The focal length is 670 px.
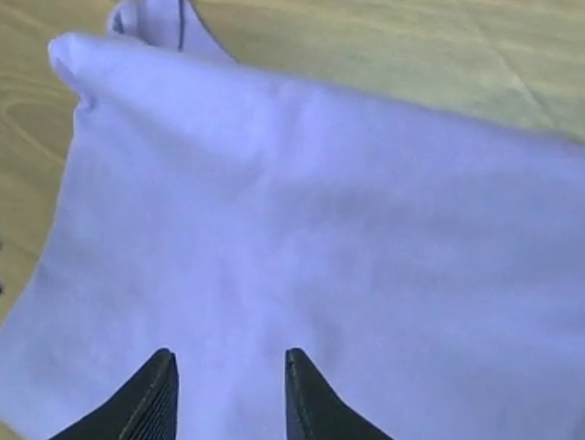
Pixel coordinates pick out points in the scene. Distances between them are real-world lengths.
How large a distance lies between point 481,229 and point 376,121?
4.9 centimetres

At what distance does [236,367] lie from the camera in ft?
0.840

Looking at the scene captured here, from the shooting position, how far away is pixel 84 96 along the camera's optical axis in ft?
0.944

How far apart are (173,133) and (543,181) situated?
0.143 m

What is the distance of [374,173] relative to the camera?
0.226 m

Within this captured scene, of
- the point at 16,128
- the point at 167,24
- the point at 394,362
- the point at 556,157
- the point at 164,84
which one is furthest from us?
the point at 16,128

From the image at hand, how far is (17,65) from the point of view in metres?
0.360

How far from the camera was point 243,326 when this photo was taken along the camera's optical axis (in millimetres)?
255

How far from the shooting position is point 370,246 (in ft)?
0.744

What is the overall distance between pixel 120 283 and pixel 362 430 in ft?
0.681

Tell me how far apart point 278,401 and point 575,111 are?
5.52 inches

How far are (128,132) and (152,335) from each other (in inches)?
3.41

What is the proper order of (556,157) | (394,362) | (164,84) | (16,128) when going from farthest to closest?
1. (16,128)
2. (164,84)
3. (394,362)
4. (556,157)

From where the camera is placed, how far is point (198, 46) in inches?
11.29

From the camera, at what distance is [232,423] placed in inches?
10.13

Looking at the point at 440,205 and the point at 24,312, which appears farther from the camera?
the point at 24,312

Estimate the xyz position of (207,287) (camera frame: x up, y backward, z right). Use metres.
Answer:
(-0.027, -0.263, -0.034)

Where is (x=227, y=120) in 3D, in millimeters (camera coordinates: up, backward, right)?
(38, -258, -25)

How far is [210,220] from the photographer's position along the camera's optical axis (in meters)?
0.263

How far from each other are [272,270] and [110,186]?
0.089 m

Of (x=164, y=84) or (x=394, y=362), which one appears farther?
(x=164, y=84)

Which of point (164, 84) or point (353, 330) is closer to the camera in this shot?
point (353, 330)

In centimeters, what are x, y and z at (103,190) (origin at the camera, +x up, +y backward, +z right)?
(1.3, -29.1, -8.3)
